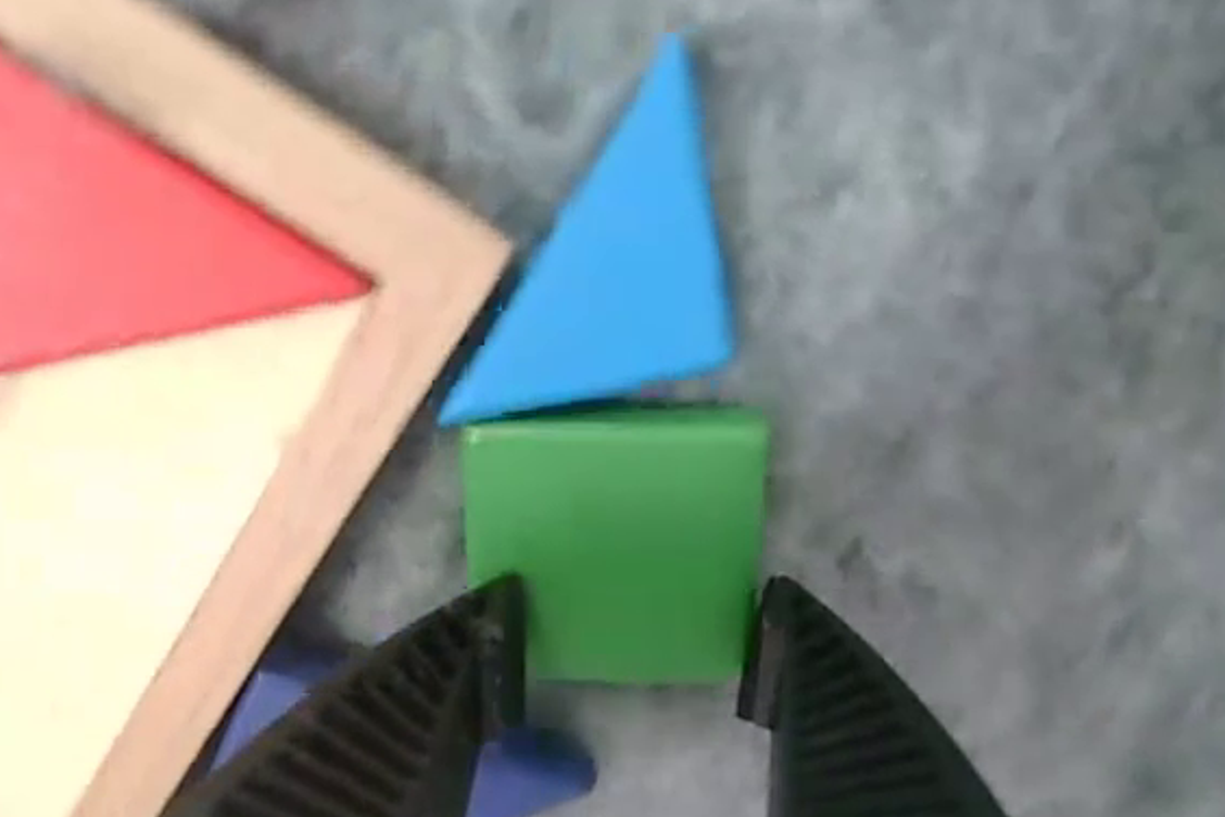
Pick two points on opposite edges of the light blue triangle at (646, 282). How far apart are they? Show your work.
Physical size ≈ 2.4 cm
Edge pixels: (552, 226), (733, 334)
Size in the image = √((733 - 552)² + (334 - 226)²) = 211 px
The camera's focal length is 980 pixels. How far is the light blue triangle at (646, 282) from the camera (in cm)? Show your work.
Distance from the camera = focal length · physical size / size in the image = 980 · 2.4 / 211 = 11.1 cm
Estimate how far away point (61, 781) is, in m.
0.13
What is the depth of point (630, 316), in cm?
11.1
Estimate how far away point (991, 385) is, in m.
0.12
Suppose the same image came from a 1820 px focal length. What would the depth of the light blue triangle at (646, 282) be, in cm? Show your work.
Distance from the camera = focal length · physical size / size in the image = 1820 · 2.4 / 211 = 20.7 cm
